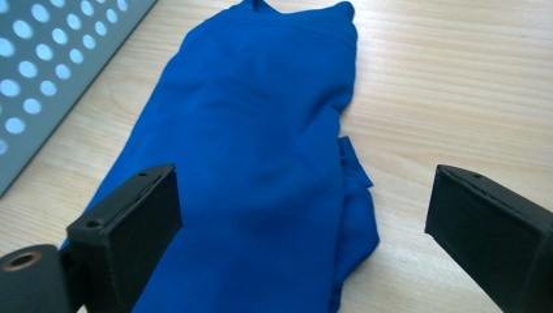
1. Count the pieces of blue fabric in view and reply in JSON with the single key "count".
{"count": 1}
2. Guess how far the cloth near (x=261, y=162) is from the lens. Report lengths in m. Tell me briefly.
0.132 m.
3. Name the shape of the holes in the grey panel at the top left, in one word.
Round
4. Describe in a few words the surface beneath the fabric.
A light wood-grain surface
